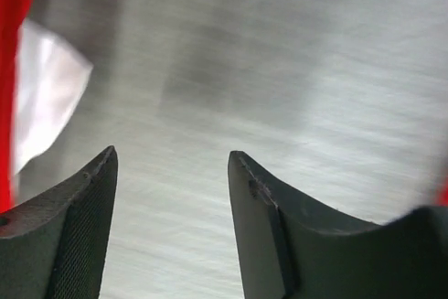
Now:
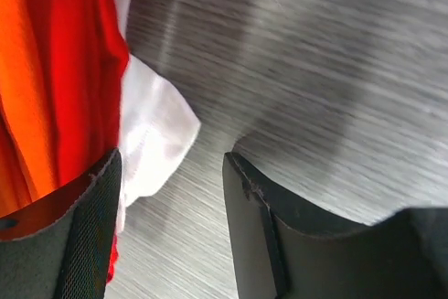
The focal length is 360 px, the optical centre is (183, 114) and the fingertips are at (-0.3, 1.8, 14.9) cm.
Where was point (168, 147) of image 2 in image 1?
[57, 99]
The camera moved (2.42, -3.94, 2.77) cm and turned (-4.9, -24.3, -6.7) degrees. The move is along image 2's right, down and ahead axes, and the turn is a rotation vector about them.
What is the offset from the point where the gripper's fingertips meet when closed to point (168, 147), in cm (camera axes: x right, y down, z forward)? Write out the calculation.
Same point in image 1: (57, 99)
Lens distortion: small
With the camera's turn undone = (57, 99) rotated by (4.9, 24.3, 6.7) degrees = (218, 64)
Parallax in y = 64 - 147 = -83 px
Pixels from centre = 64 - 114 = -50 px
Depth = (focal length * move down - pixels from centre * move ahead) / parallax = (360 * (-3.94) - (-50) * 2.77) / (-83) = (-1418.4 - (-138.5)) / (-83) = -1279.9 / (-83) = 15.4 cm
Right of the camera = (x - centre x) * depth / focal length = (168 - 183) * 15.4 / 360 = -0.6 cm
Down from the camera = (y - centre y) * depth / focal length = (147 - 114) * 15.4 / 360 = 1.4 cm
Offset = (right, down, depth) - fingertips = (-0.6, 1.4, 15.4) - (-0.3, 1.8, 14.9) = (-0.3, -0.4, 0.5) cm
Is that point where the fingertips would close? maybe
